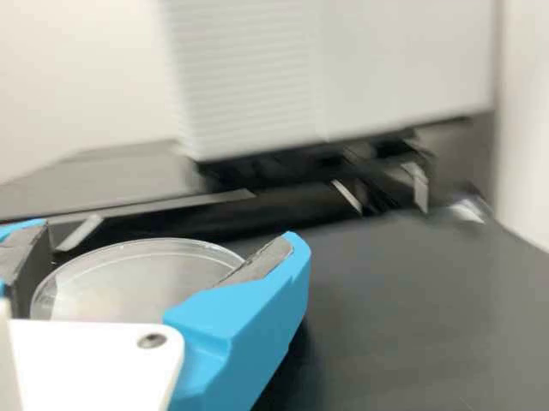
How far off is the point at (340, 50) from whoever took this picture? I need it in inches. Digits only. 14.1
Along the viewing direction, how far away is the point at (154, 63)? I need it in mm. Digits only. 1128
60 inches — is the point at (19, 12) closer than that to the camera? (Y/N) Y
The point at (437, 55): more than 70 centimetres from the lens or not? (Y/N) N
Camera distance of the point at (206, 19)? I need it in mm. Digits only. 326
